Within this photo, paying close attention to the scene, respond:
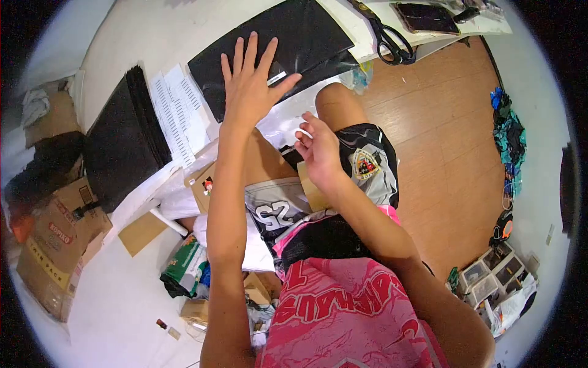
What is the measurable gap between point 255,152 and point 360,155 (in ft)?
0.784

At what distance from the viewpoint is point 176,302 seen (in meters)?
1.120

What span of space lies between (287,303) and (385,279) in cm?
14.1

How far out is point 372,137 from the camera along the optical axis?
0.366 m

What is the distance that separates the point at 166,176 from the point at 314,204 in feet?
1.197

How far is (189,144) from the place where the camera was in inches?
14.04

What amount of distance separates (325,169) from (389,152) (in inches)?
8.70

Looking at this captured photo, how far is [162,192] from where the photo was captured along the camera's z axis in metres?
1.248

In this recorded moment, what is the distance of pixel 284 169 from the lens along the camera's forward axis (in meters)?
0.463

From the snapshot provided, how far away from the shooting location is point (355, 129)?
1.180ft

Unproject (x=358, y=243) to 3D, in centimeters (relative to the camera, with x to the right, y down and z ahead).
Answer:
(13.4, 10.0, 32.7)

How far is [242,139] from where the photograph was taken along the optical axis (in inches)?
10.87

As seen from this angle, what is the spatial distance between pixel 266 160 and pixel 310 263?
0.829 feet

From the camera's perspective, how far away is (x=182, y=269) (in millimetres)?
1142

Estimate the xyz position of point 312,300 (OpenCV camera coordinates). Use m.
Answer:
(0.037, 0.160, 0.238)

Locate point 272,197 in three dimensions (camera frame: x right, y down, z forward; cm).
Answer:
(-3.4, 1.7, 43.9)

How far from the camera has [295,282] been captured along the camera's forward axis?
0.905ft
